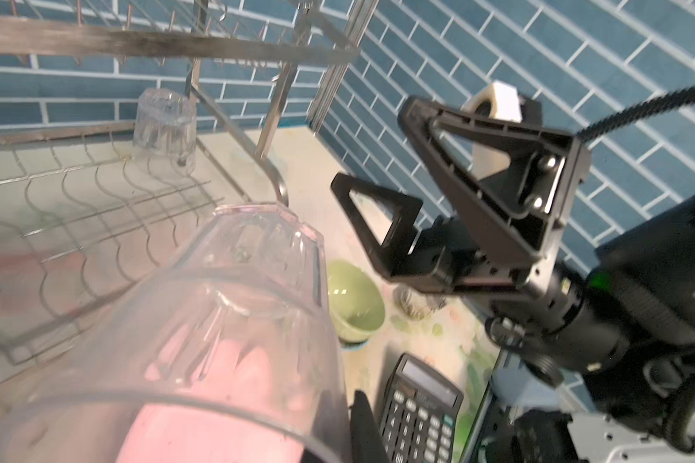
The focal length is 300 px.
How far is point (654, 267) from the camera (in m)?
0.150
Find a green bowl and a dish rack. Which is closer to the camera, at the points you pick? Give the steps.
Green bowl: pixel (357, 305), depth ~ 44.7 cm
Dish rack: pixel (55, 219), depth ~ 37.8 cm
Comparison: 37.8 < 44.7
Answer: dish rack
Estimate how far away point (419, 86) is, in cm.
66.4
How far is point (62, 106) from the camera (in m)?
0.444
